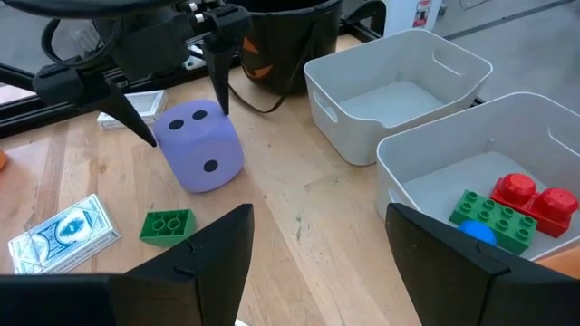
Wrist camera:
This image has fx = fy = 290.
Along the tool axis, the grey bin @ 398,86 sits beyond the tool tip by 37.4cm.
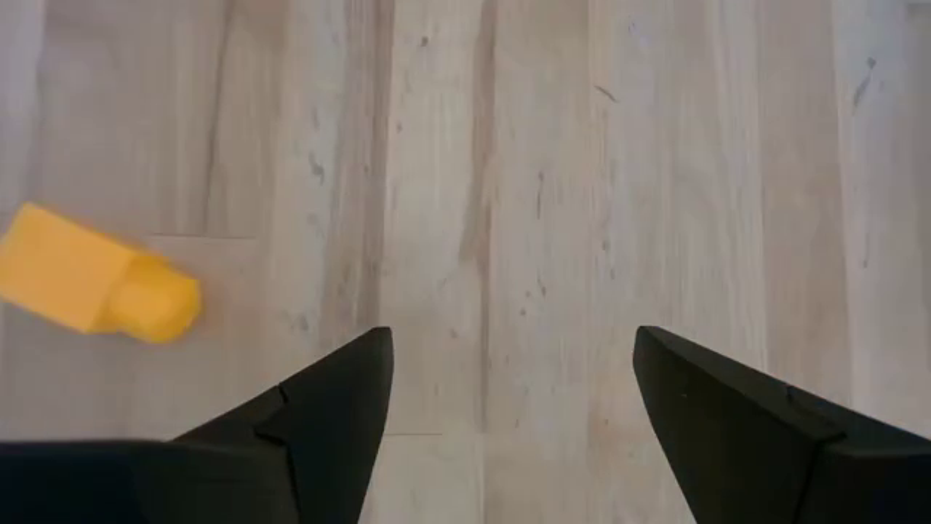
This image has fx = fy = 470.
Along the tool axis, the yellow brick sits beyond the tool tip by 4.7cm.
